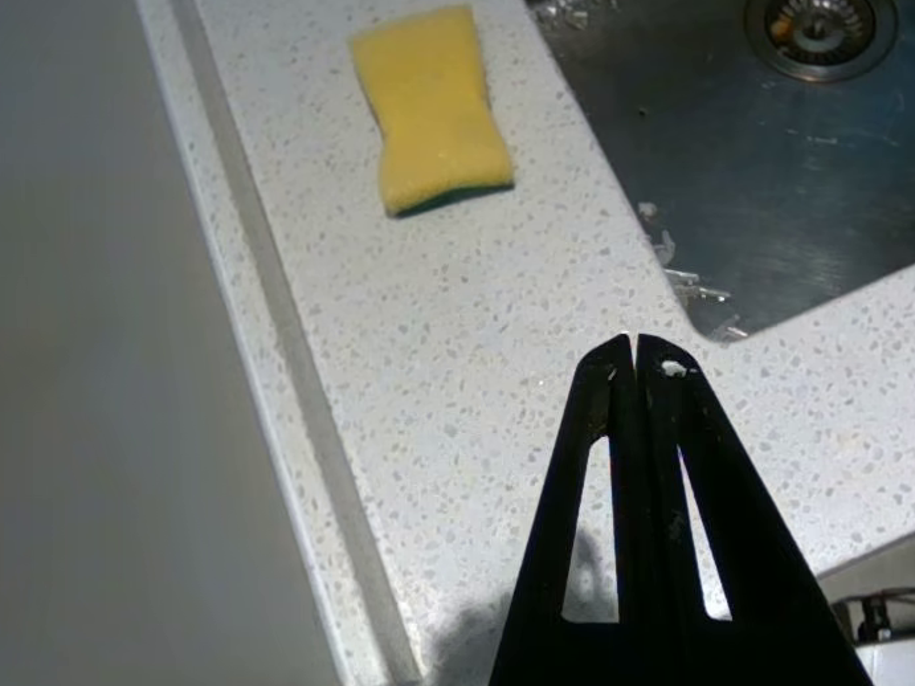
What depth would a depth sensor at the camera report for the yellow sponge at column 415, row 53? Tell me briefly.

39.8 centimetres from the camera.

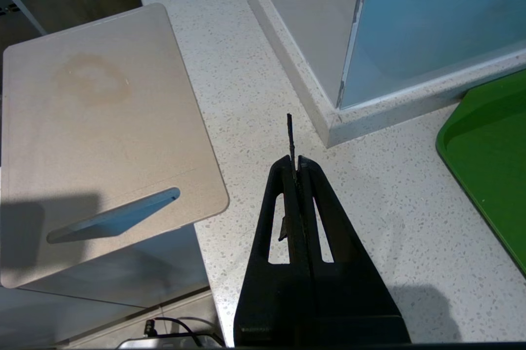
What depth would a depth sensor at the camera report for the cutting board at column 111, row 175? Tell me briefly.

37.3 centimetres from the camera.

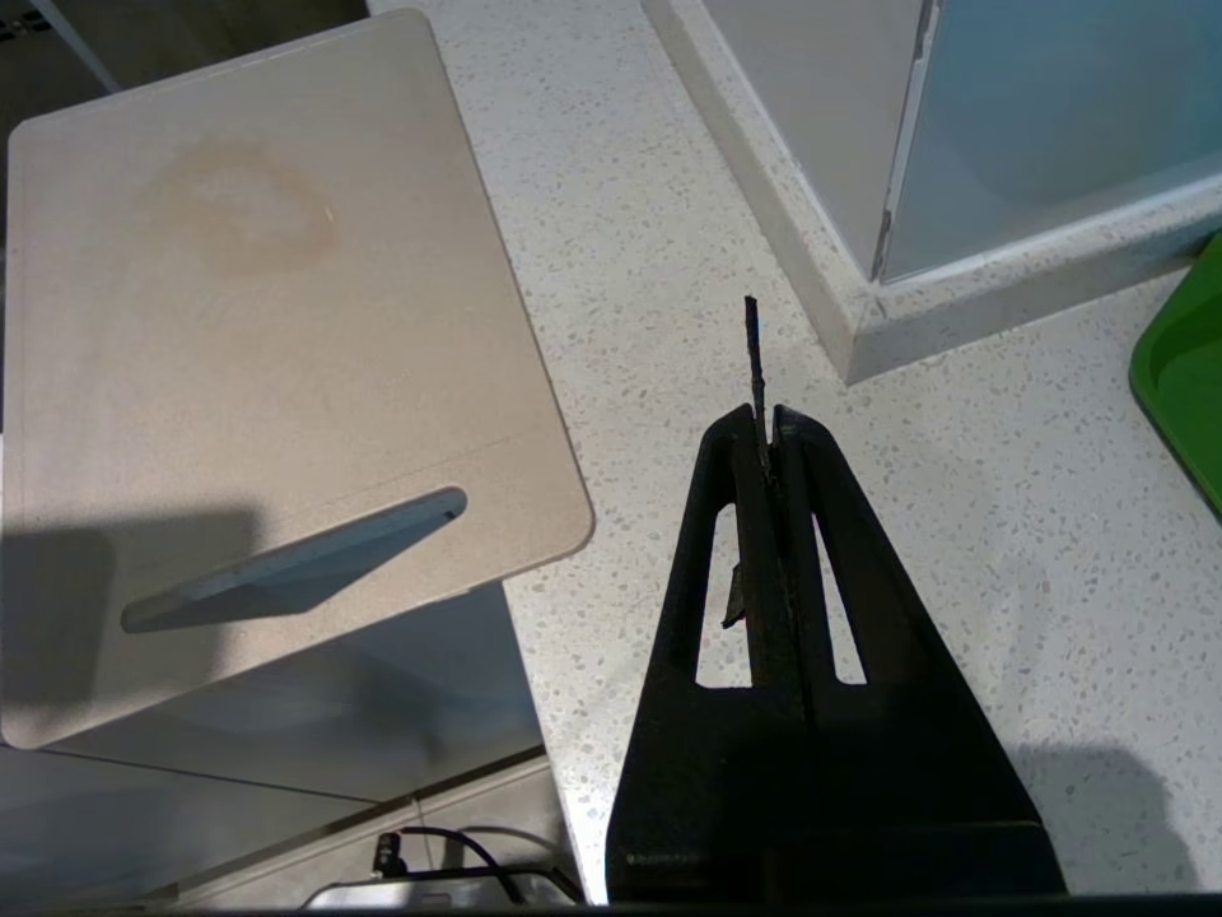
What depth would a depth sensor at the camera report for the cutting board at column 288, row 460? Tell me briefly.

37.3 centimetres from the camera.

